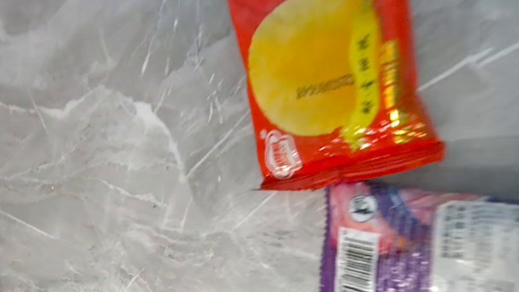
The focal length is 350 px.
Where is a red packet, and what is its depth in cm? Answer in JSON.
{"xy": [318, 3], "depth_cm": 15.0}
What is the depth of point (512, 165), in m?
0.143
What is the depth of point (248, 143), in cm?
18.2
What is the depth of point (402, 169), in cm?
14.4
